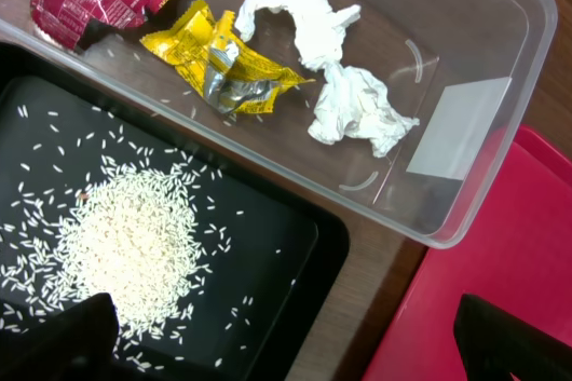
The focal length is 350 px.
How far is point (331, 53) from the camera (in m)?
0.26
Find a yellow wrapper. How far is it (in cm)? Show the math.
Location: (191, 45)
Endpoints: (178, 20), (272, 105)
Apparent size = sqrt((272 - 178)^2 + (105 - 20)^2) = 127 px
Real size: about 8.8 cm
Distance from the camera = focal length * real size / apparent size = 350 * 8.8 / 127 = 24.3 cm
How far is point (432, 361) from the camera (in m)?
0.35
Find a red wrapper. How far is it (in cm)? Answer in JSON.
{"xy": [64, 10], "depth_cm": 21.4}
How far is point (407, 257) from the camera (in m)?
0.33
